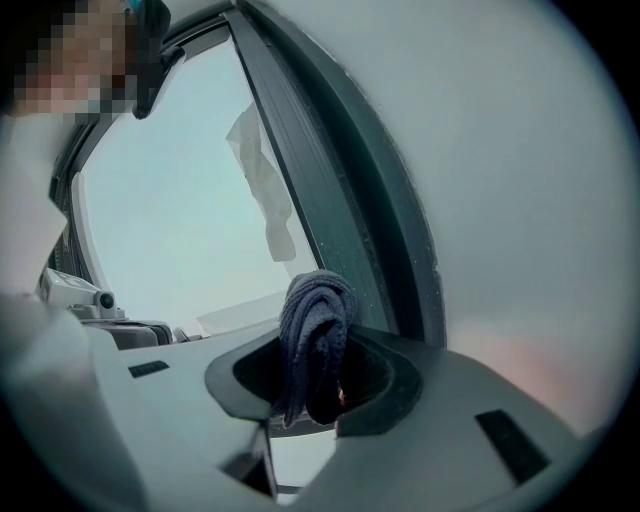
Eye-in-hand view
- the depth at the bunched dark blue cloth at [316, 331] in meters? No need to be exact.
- 0.08 m.
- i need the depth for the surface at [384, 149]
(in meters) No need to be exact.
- 0.07 m.
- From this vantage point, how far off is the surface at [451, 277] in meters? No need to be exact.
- 0.07 m.
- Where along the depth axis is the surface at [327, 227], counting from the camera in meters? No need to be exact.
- 0.10 m.
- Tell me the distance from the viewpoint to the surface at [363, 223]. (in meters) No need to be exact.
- 0.10 m.
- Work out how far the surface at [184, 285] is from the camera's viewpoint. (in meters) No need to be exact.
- 0.28 m.
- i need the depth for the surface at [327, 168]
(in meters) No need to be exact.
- 0.10 m.
